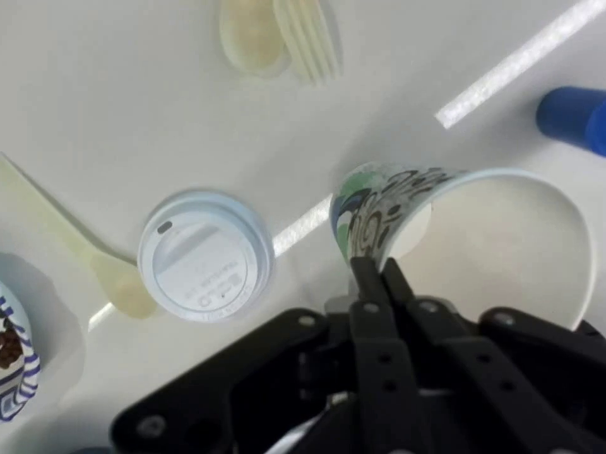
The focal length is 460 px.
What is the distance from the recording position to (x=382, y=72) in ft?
0.897

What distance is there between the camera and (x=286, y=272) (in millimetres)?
322

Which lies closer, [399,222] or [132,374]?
[399,222]

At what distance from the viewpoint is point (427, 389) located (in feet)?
0.332

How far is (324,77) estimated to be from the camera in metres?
0.277

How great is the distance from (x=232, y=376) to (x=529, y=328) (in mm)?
75

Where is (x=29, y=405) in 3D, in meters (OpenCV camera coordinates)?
(-0.228, 0.149, 0.379)

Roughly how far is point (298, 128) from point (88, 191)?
0.151 m

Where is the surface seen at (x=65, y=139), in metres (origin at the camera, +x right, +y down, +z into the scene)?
(-0.156, -0.058, 0.302)

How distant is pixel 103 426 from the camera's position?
38.2cm

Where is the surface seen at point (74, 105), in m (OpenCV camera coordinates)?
(-0.147, -0.078, 0.295)

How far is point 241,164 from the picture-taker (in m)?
0.299

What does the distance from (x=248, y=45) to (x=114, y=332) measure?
0.763 ft

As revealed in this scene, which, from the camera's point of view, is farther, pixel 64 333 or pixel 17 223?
pixel 64 333

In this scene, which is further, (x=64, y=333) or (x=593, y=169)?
(x=64, y=333)

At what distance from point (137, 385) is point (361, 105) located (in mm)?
274

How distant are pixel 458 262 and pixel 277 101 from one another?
14.3 centimetres

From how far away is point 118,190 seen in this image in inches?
12.26

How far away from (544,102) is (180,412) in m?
0.265

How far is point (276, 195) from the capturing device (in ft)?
0.997

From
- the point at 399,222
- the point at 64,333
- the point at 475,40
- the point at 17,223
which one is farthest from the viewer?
the point at 64,333

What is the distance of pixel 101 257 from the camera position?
12.65 inches

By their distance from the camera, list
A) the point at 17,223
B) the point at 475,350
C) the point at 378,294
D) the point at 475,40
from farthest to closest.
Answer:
the point at 17,223
the point at 475,40
the point at 378,294
the point at 475,350
